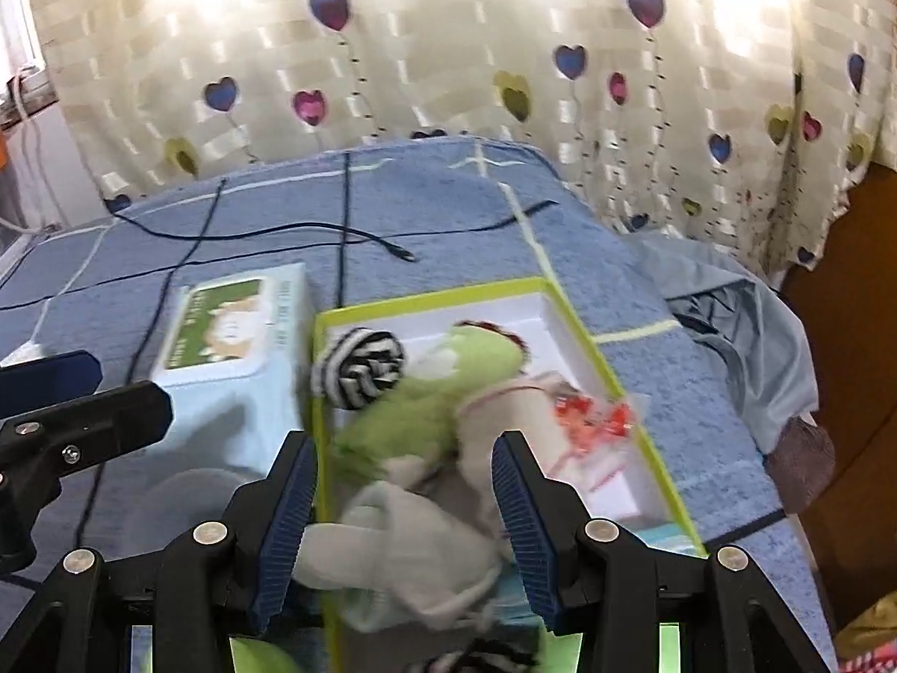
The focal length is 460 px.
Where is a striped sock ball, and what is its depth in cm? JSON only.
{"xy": [359, 366], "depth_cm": 22.4}
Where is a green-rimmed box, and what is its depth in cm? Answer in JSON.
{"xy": [524, 305], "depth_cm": 30.1}
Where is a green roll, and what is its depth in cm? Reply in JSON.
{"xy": [434, 396], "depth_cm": 21.9}
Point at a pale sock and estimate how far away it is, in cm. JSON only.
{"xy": [404, 545], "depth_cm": 15.0}
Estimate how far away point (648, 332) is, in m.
0.284
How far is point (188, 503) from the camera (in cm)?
16.5
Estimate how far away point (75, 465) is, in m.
0.091
